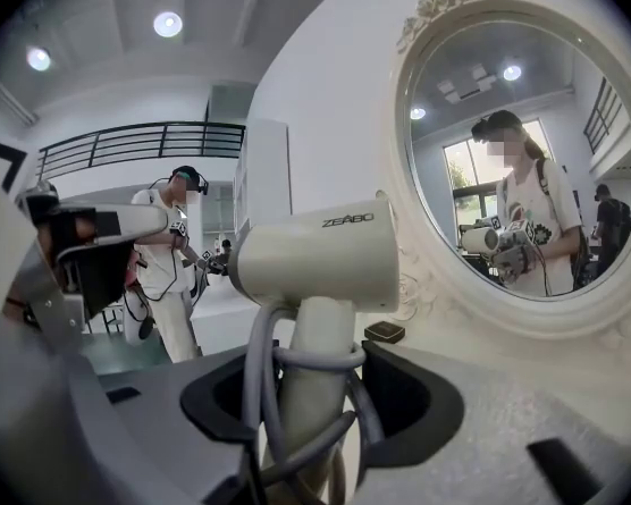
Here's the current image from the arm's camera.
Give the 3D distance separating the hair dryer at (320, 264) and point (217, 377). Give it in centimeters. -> I get 7.3 cm.
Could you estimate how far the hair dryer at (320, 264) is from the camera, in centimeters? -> Maybe 9.2 cm.
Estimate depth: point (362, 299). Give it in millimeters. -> The depth is 92 mm.
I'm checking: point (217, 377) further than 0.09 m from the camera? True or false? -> False
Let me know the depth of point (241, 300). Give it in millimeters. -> Estimated at 1069 mm.
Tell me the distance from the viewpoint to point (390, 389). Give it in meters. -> Approximately 0.065 m.
